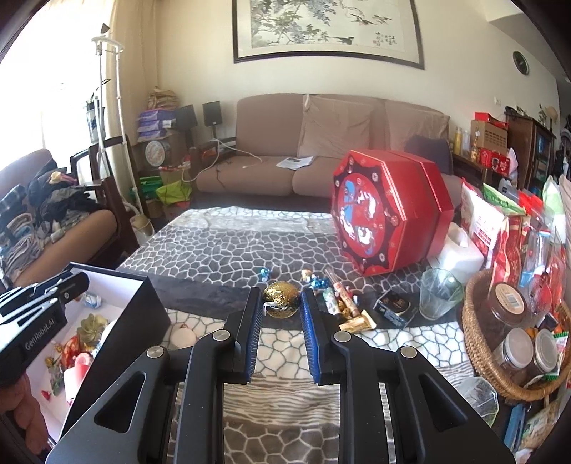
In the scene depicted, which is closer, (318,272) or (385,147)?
(318,272)

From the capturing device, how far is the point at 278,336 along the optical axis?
1.140 feet

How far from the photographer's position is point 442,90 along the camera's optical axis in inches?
48.22

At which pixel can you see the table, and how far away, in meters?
(228, 250), 0.575 meters

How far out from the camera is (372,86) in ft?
4.556

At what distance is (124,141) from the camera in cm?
106.7

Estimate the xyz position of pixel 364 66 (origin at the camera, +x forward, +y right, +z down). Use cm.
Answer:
(132.3, 70.0, -141.8)

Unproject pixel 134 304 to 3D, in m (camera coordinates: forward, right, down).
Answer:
(0.267, -0.222, 0.102)

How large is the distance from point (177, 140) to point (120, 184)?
0.650 meters

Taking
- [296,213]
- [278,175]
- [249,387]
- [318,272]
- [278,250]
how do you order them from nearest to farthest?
[249,387]
[318,272]
[278,250]
[296,213]
[278,175]

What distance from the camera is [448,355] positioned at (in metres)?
0.258

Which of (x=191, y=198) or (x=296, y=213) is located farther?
(x=191, y=198)

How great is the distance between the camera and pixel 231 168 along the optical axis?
1.280 meters

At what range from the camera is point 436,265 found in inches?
16.21

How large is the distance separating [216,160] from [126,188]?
2.852 ft

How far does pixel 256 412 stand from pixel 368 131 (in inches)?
65.86

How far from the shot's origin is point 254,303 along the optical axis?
0.102 meters

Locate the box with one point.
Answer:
(117,306)

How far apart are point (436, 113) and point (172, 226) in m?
1.921
